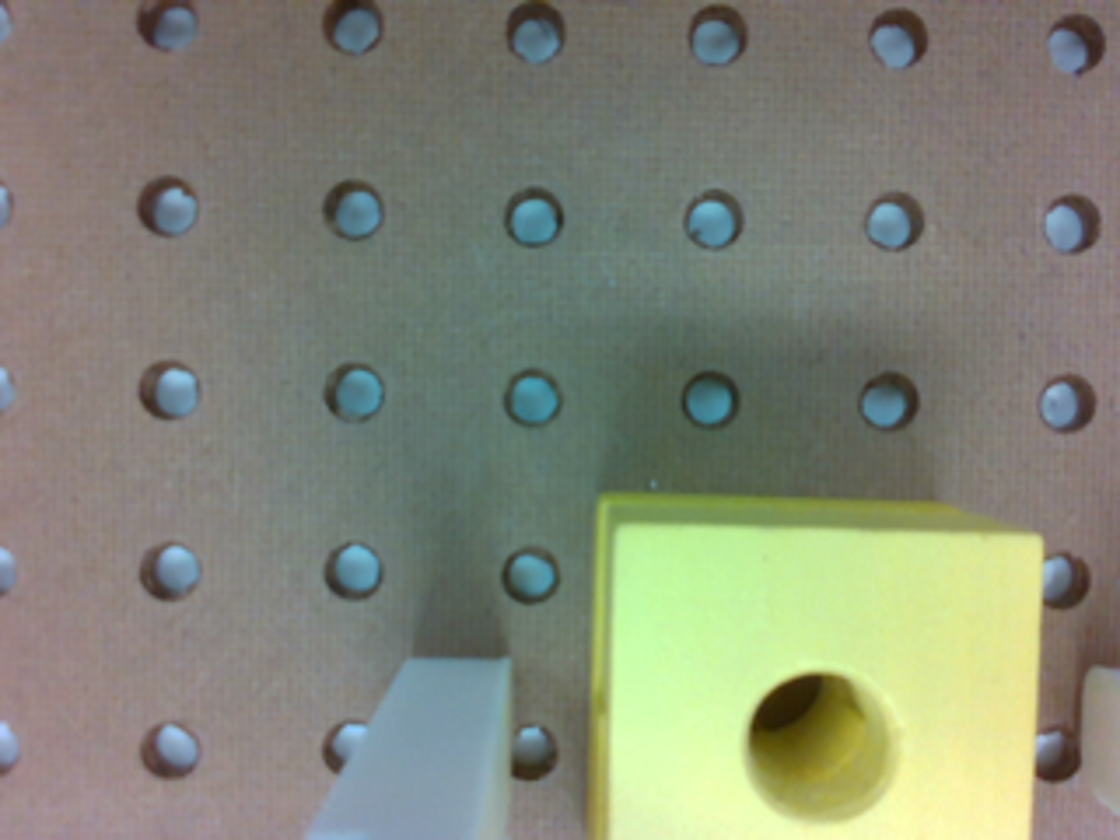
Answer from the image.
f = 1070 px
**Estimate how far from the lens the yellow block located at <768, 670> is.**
123 mm.

